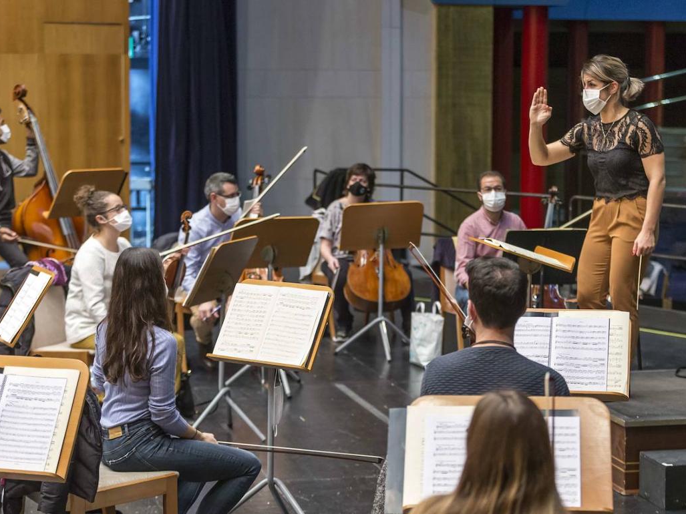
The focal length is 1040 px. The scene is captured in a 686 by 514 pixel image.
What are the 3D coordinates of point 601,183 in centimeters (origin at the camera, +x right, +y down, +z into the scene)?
(103, -29, 416)

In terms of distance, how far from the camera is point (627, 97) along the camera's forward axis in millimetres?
4014

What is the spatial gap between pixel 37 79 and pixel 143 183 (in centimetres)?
146

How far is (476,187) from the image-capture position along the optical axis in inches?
372

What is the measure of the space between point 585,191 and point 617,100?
24.7 feet

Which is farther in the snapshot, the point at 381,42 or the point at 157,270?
the point at 381,42

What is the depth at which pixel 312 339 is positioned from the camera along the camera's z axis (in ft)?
11.4

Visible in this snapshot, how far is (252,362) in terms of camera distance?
11.5 feet

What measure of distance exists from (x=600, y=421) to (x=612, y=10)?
8.78 metres

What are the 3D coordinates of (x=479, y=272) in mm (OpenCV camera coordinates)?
(354, 41, 2693)

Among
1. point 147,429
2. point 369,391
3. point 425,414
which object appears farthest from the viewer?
point 369,391

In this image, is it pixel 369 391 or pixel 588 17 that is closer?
pixel 369 391

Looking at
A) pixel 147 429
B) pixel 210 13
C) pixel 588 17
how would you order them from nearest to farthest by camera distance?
pixel 147 429 → pixel 210 13 → pixel 588 17

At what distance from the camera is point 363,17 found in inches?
373

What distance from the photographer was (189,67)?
8798mm

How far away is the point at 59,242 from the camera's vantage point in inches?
237

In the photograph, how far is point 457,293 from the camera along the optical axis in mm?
5906

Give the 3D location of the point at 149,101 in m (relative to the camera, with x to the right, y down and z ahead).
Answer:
(-1.89, -1.52, 10.25)

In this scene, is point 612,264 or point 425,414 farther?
point 612,264

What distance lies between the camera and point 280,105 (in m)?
9.46

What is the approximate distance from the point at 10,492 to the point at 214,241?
2795 mm

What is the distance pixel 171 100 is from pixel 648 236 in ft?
18.5

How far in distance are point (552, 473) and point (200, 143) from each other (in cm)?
734
